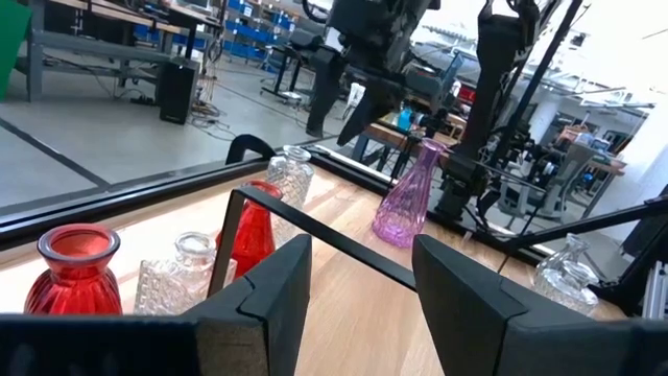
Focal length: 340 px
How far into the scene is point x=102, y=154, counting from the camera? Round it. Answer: About 2.1 m.
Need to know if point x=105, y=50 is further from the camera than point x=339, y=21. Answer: Yes.
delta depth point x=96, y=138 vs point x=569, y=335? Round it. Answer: About 2.2 m.
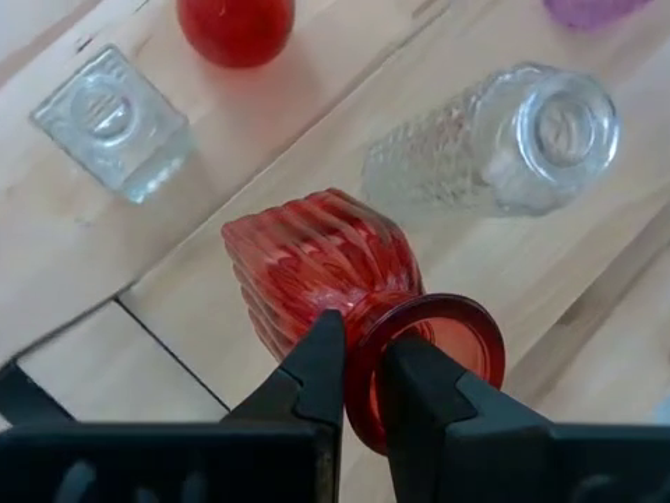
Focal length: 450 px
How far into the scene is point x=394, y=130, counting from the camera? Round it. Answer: About 0.3 m.
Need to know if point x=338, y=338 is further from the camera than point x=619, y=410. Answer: No.
